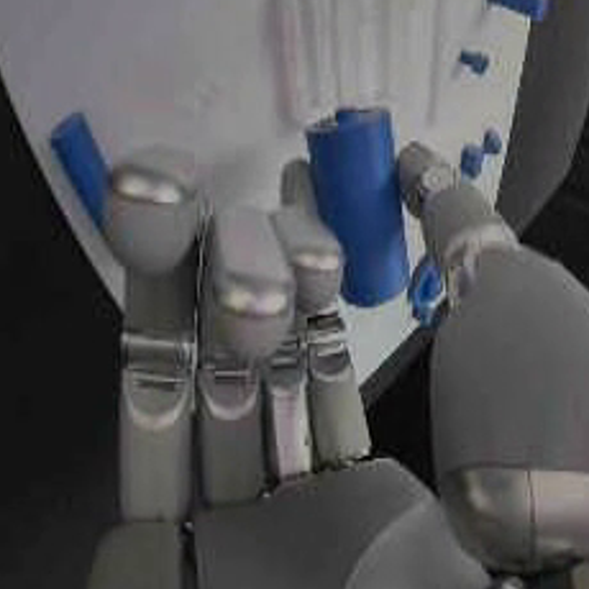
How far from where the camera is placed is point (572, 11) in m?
0.28

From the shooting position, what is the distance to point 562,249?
994 millimetres

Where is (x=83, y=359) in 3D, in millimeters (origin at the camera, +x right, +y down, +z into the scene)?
(-110, 28, 164)

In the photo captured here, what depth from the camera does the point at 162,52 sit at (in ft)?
0.38

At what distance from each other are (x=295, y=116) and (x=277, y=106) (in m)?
0.01

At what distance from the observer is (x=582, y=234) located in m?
1.01

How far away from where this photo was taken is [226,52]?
0.13 metres

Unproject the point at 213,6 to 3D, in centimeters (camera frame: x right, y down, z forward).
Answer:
(-3.6, -8.9, 11.7)

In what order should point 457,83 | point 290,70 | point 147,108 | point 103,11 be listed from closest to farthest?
point 103,11
point 147,108
point 290,70
point 457,83

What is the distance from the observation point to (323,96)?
16.5cm

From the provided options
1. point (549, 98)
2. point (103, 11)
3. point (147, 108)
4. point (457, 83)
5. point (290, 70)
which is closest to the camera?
point (103, 11)

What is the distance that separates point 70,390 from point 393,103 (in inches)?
9.00

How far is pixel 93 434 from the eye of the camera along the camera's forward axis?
0.604ft

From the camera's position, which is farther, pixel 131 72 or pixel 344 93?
pixel 344 93

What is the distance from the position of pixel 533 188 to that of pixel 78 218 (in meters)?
0.63

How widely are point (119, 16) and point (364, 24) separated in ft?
0.39

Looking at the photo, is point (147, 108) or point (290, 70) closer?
point (147, 108)

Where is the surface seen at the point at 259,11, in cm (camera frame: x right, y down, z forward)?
(-1.9, -9.5, 12.7)

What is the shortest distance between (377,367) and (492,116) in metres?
0.25

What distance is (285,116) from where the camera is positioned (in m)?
0.16

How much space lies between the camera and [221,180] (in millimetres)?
161

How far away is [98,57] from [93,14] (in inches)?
0.51
